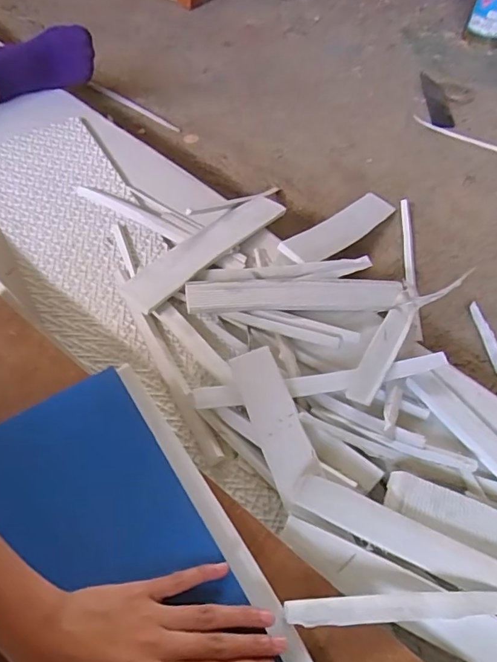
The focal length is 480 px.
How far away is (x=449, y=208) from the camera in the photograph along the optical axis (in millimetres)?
848

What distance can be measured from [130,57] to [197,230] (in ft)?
2.46

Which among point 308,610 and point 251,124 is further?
point 251,124

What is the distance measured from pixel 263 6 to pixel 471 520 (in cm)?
137.9

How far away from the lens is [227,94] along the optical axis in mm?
1033

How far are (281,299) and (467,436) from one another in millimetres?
252

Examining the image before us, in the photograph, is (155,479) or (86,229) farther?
(86,229)

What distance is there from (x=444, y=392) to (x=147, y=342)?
0.34 metres

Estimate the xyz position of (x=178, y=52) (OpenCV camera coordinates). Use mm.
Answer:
(-170, -661, 1137)

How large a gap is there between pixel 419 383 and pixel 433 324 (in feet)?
0.59

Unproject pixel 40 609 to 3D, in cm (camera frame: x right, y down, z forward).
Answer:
(-13.9, 18.5, 31.2)

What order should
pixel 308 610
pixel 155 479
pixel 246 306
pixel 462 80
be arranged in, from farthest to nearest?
pixel 462 80 > pixel 246 306 > pixel 155 479 > pixel 308 610

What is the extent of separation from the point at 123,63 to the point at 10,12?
13.62 inches

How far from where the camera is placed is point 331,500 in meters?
0.44

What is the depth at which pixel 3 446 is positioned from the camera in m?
0.40

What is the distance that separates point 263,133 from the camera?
955 millimetres

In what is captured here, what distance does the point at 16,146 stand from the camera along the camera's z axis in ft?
2.50

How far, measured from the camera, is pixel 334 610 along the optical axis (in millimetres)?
367

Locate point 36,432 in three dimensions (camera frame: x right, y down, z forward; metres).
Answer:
(-0.187, 0.089, 0.413)

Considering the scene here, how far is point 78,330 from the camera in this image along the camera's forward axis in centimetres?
58.1

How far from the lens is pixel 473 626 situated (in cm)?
39.7

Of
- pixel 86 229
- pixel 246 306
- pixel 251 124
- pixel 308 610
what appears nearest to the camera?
pixel 308 610

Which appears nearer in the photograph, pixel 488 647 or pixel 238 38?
pixel 488 647
